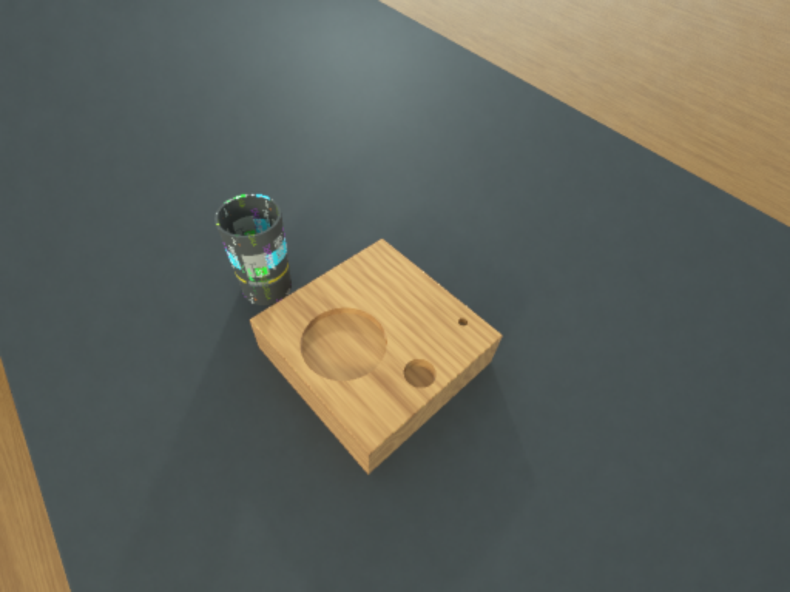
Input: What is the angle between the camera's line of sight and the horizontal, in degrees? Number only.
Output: 52
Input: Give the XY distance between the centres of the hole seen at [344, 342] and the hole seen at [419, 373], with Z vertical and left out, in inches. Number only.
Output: 2
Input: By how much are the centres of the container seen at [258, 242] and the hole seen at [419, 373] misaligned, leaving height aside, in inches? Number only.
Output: 5
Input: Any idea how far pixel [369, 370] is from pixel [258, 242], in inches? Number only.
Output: 4
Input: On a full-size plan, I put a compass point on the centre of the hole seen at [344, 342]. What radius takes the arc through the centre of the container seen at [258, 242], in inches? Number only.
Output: 3
